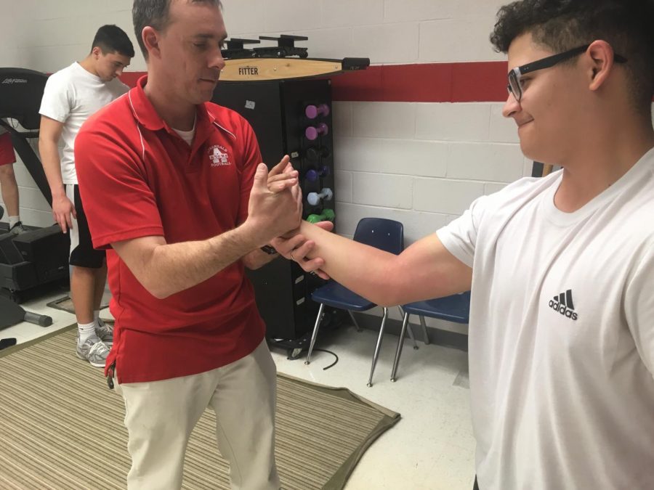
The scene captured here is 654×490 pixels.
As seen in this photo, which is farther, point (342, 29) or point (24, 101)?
point (24, 101)

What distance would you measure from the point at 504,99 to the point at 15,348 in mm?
3296

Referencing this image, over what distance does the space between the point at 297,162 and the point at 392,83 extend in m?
0.71

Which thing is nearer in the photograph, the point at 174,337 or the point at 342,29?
the point at 174,337

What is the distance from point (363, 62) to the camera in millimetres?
2740

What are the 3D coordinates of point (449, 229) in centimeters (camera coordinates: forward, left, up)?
(117, -28, 4)

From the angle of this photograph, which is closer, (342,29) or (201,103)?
(201,103)

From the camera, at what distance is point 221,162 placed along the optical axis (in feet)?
4.83

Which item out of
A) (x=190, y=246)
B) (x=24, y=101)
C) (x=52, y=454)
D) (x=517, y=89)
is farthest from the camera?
(x=24, y=101)

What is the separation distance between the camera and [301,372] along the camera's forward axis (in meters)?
2.92

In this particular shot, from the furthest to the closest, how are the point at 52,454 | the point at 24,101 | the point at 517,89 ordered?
1. the point at 24,101
2. the point at 52,454
3. the point at 517,89

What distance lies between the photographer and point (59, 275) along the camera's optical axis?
3.96 m

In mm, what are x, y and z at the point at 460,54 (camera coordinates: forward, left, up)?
(2676, -705, 1006)

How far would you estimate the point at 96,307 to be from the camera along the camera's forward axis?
322 cm

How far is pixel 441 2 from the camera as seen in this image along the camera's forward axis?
2.65 meters

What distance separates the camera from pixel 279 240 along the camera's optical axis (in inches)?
60.7

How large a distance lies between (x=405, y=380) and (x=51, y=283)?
117 inches

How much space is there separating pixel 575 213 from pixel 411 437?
177cm

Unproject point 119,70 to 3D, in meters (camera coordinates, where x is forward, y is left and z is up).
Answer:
(3.07, 1.26, 1.06)

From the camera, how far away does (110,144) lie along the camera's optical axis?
126 cm

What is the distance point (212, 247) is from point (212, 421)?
156 cm

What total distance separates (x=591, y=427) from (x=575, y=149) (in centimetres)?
46

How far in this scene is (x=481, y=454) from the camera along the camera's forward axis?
110cm
